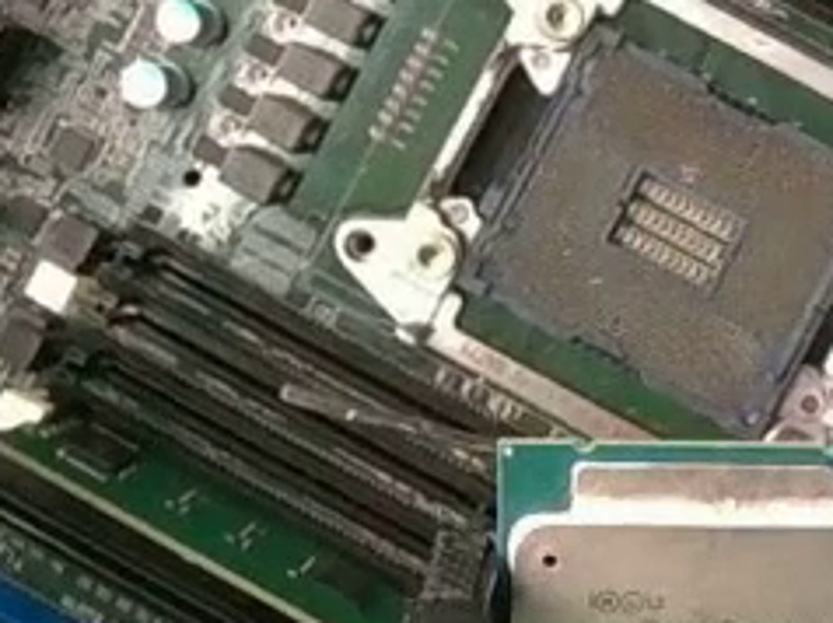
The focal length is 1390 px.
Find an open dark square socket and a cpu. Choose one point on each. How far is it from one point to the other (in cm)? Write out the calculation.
Open dark square socket: pixel (677, 225), depth ≈ 24.2 cm
Cpu: pixel (701, 617), depth ≈ 15.0 cm
Difference across the image ≈ 3.7 cm
Depth difference = 24.2 − 15.0 = 9.2 cm
Straight-line distance = √(difference across the image² + depth difference²) = √(3.7² + 9.2²) = 9.9 cm
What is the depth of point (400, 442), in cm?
24.2
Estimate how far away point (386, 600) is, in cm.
23.8
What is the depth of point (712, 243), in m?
0.242
